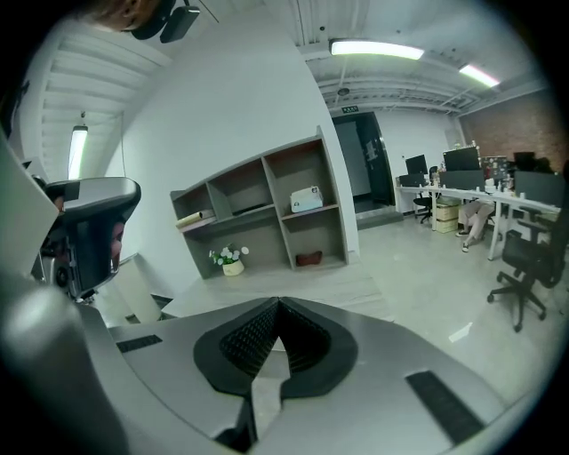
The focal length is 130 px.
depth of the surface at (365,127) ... 255.2cm.
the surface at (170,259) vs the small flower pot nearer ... The small flower pot.
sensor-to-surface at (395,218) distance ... 242.5cm.
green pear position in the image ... Not in view.
